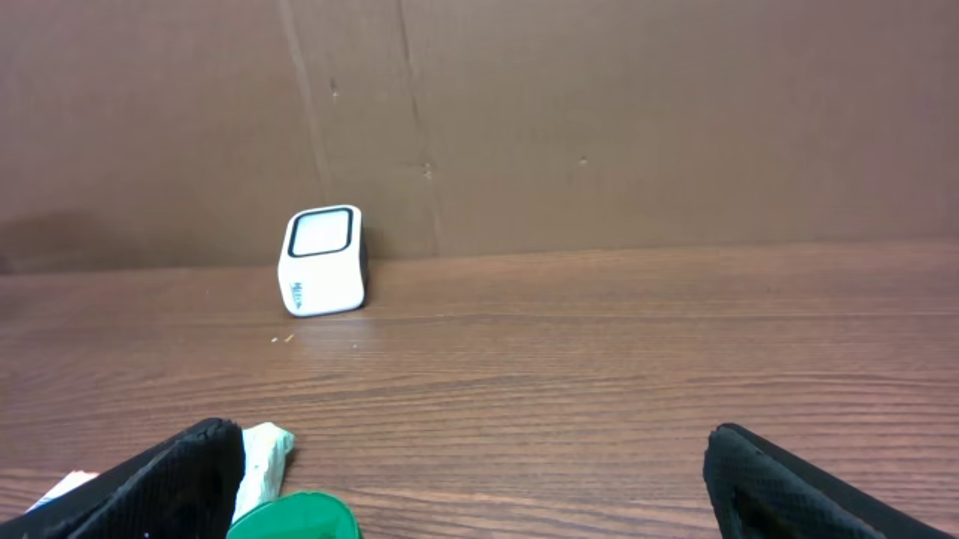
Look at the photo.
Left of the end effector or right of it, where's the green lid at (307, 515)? left
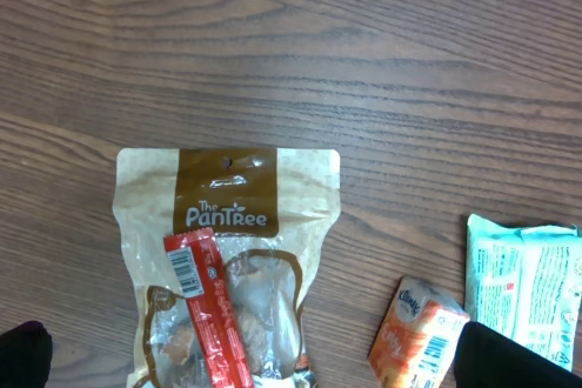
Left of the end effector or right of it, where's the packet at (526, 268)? right
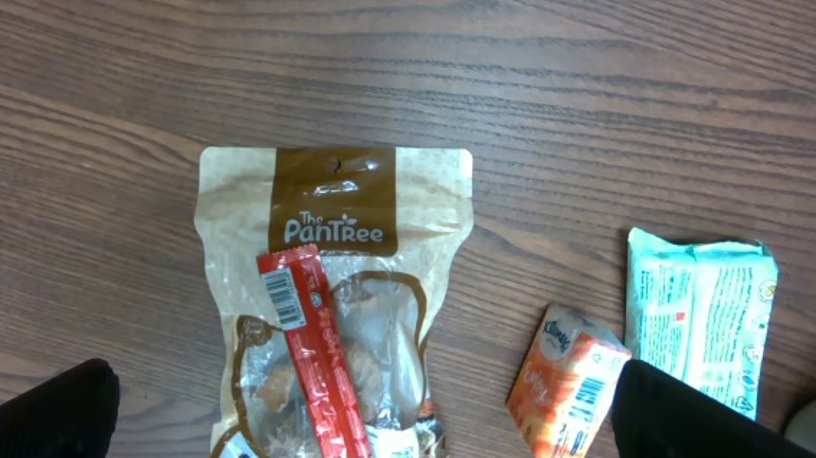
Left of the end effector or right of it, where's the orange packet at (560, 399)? right
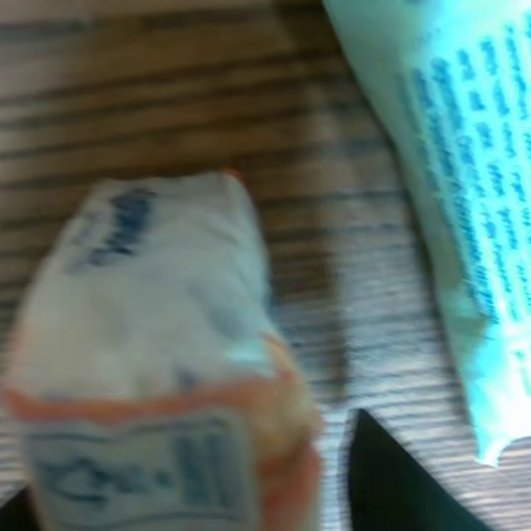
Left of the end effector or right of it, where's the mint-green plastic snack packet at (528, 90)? right
